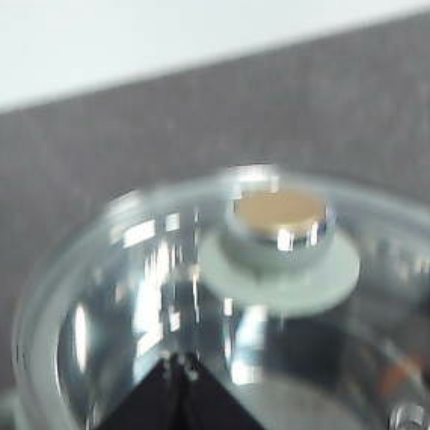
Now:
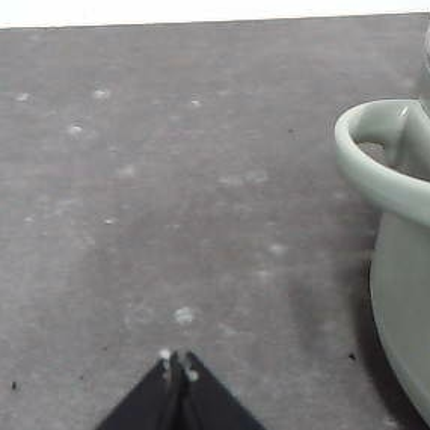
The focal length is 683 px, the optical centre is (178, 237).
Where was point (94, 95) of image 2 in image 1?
out of view
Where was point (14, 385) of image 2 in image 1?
out of view
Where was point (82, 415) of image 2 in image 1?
out of view
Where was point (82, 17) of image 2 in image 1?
out of view
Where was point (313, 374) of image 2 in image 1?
out of view
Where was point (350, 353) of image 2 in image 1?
out of view
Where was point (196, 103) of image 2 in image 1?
out of view
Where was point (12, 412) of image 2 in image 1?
out of view
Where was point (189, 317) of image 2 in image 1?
out of view
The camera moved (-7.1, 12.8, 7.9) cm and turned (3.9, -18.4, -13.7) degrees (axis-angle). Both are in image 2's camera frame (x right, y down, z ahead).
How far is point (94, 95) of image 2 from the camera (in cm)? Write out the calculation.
Match in image 1: out of view, so can't triangulate
Depth ≈ 55.6 cm
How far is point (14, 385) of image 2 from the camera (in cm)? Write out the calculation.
Match in image 1: out of view, so can't triangulate
Depth ≈ 29.0 cm
